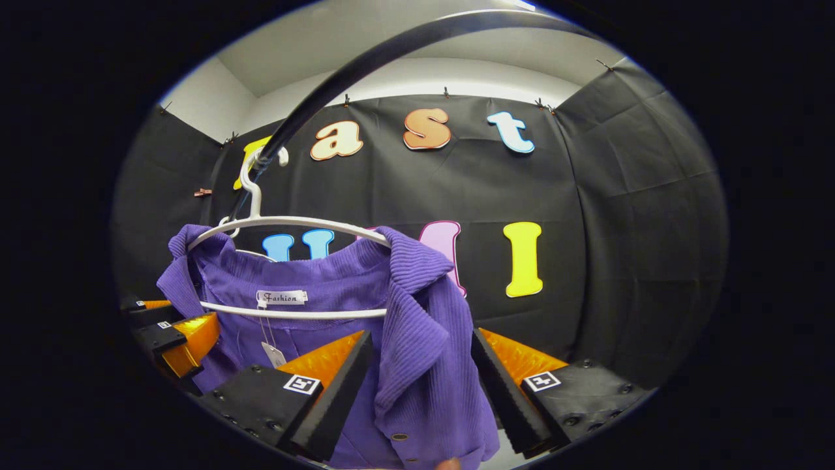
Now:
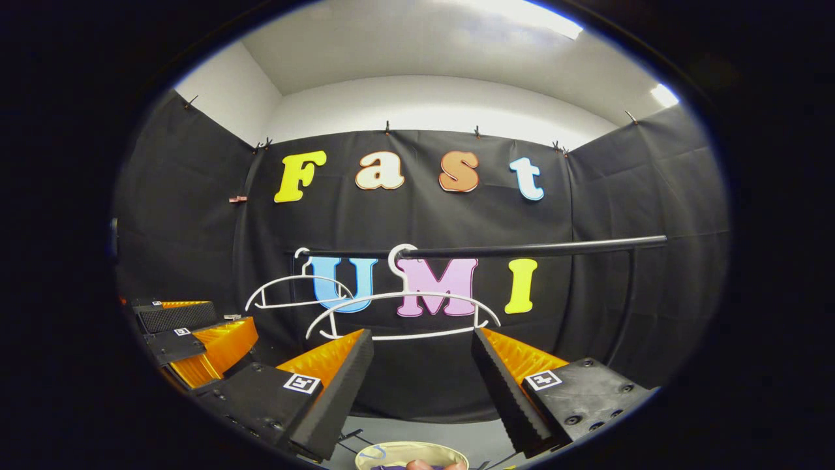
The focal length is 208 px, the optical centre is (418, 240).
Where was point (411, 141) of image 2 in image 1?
[372, 107]
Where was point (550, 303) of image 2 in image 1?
[565, 279]
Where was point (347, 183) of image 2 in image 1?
[302, 157]
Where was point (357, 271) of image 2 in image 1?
[312, 252]
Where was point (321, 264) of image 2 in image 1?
[274, 248]
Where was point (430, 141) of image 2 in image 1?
[393, 105]
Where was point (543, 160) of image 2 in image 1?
[526, 115]
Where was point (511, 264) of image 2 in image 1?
[507, 229]
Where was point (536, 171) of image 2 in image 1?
[520, 124]
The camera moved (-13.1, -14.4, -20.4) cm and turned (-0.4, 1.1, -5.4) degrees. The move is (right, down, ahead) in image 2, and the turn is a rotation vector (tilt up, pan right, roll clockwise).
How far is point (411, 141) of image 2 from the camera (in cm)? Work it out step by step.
In image 1: (372, 107)
Lens distortion: too large to triangulate
Estimated depth ≈ 97.3 cm
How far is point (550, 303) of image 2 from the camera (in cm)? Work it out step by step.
In image 1: (565, 279)
Lens distortion: too large to triangulate
Estimated depth ≈ 89.3 cm
